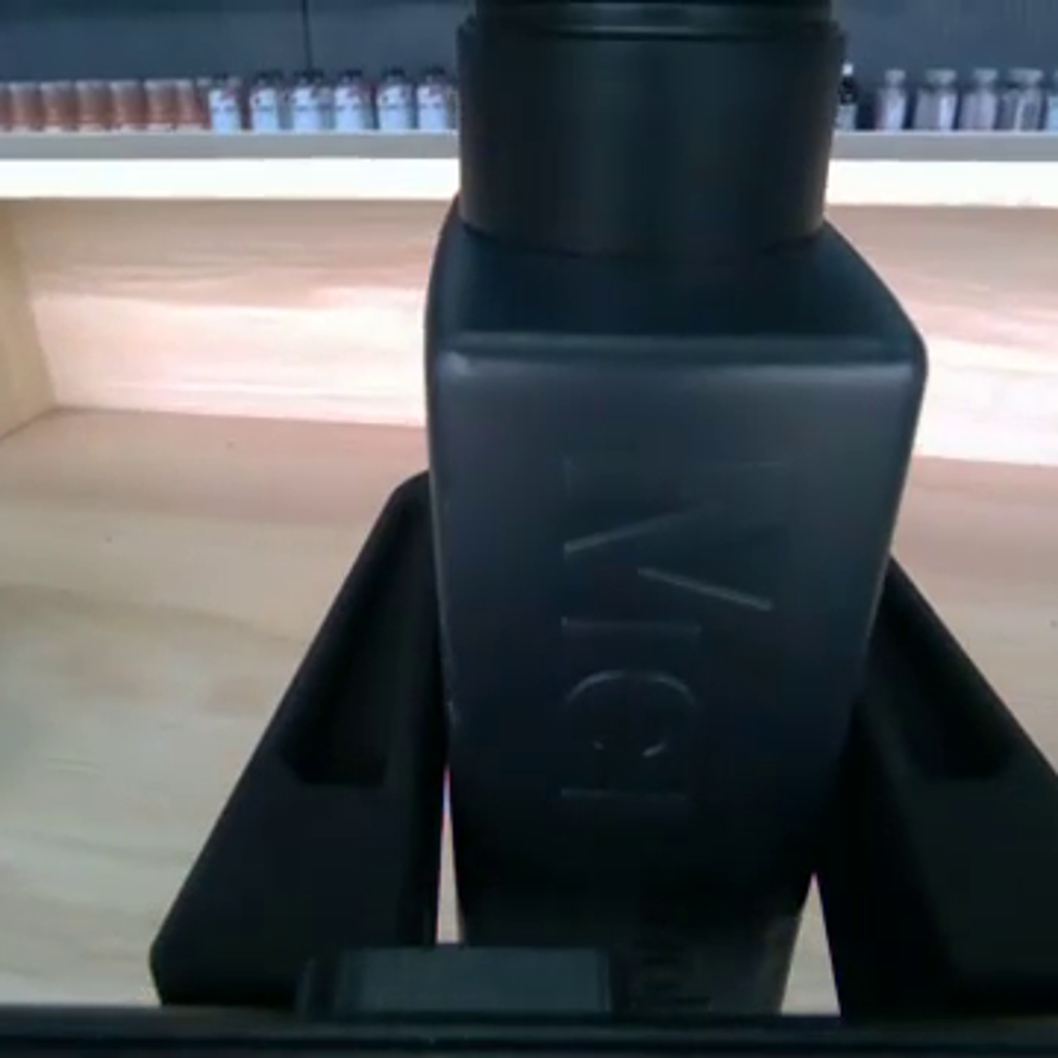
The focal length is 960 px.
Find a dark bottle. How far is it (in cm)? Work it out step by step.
Position in the image: (680, 354)
Edges: (436, 505), (897, 505)
Size in pixels = 897 - 436 = 461 px
Real size: about 3.4 cm
Distance = focal length * real size / size in pixels = 960 * 3.4 / 461 = 7.1 cm
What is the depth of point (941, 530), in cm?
48.5
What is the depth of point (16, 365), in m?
0.61
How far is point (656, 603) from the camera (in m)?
0.07
